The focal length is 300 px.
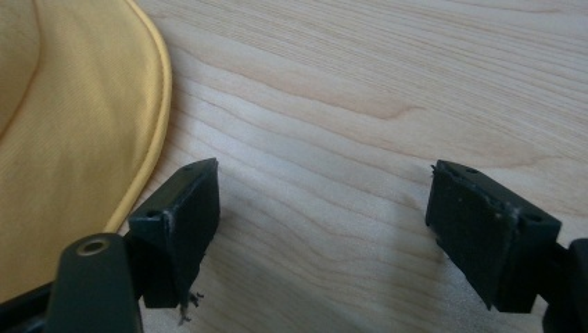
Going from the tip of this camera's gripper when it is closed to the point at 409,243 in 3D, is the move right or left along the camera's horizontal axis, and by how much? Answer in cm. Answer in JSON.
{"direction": "right", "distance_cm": 3.1}

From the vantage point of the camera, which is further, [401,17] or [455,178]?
[401,17]

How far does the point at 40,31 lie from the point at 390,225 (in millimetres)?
125

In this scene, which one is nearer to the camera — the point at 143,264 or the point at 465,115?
the point at 143,264

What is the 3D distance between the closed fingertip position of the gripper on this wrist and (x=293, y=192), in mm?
9

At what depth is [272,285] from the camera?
0.096 m

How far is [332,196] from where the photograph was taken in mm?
111

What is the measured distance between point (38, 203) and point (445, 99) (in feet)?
0.494

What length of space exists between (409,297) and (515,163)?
70mm

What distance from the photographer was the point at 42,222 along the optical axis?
8.0 cm

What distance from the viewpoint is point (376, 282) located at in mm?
97

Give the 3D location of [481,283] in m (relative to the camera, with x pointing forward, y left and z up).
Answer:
(0.070, -0.044, -0.028)

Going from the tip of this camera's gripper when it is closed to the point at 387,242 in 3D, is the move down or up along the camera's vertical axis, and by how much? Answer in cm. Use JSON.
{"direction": "down", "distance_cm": 1.9}

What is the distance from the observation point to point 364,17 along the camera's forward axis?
16.0 centimetres

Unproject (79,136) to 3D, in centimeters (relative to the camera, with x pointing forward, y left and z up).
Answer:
(8.8, 6.3, 0.9)

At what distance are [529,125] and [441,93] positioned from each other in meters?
0.038

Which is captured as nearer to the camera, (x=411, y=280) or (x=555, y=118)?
(x=411, y=280)

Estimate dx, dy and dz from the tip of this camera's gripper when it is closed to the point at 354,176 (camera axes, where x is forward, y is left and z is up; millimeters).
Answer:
(2, -14, 2)

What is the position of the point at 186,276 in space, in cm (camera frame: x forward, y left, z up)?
(7.0, 2.5, -2.6)

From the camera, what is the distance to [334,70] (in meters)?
0.141

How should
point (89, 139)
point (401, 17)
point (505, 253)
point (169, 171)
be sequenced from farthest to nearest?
point (401, 17) > point (169, 171) > point (89, 139) > point (505, 253)

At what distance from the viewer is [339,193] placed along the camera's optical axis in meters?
0.112

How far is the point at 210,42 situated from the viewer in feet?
0.492

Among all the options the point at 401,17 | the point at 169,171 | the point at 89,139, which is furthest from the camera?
the point at 401,17

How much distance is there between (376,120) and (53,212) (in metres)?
0.115

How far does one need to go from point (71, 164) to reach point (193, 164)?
34mm

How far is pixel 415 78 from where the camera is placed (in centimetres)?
13.9
